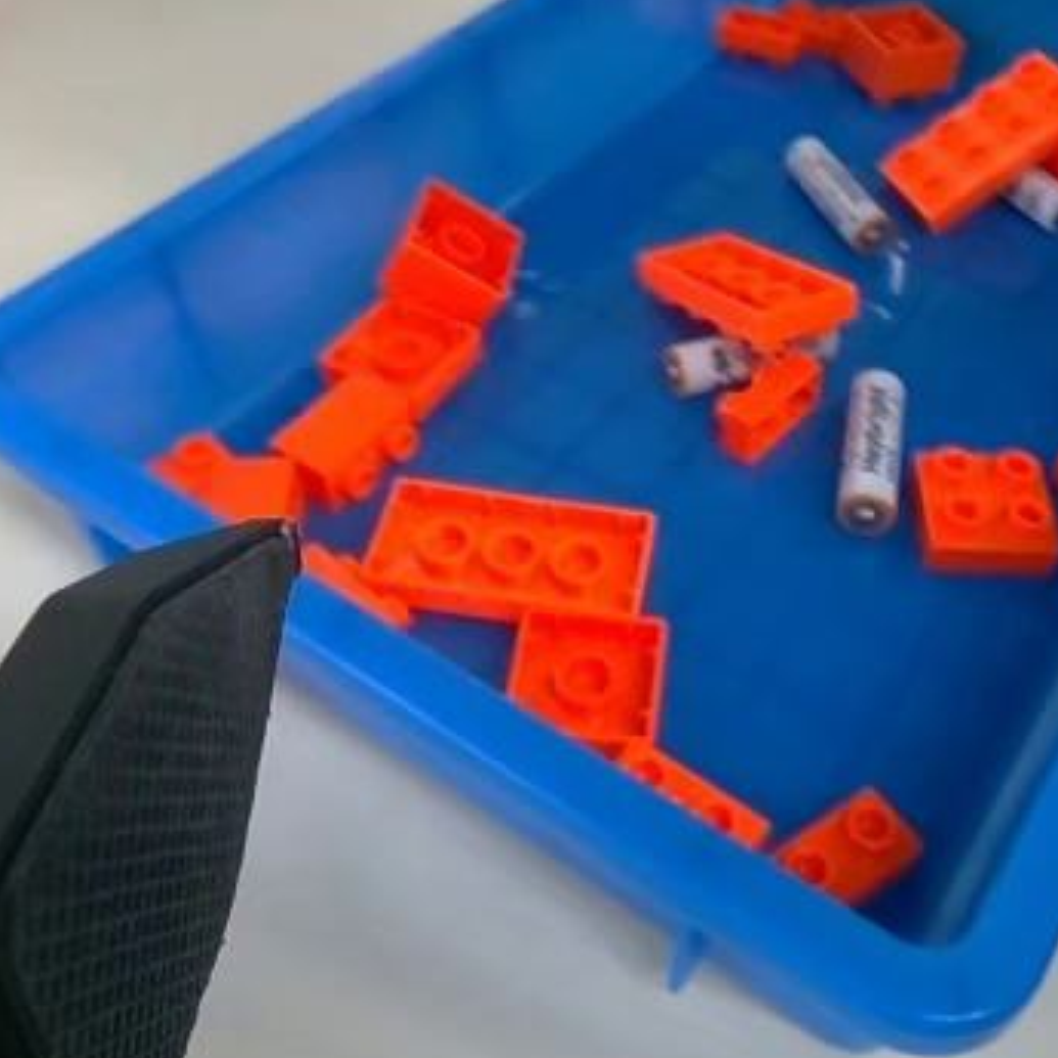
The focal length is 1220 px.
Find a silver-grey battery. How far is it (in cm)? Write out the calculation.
Position in the image: (703, 366)
Endpoints: (665, 374), (749, 354)
Apparent span = sqrt((749 - 665)^2 + (374 - 354)^2) = 86 px
True span ≈ 2.1 cm
Distance from the camera = focal length * true span / apparent span = 1220 * 2.1 / 86 = 29.8 cm
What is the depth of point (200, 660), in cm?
8.0
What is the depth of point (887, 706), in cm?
24.3
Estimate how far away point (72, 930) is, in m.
0.062
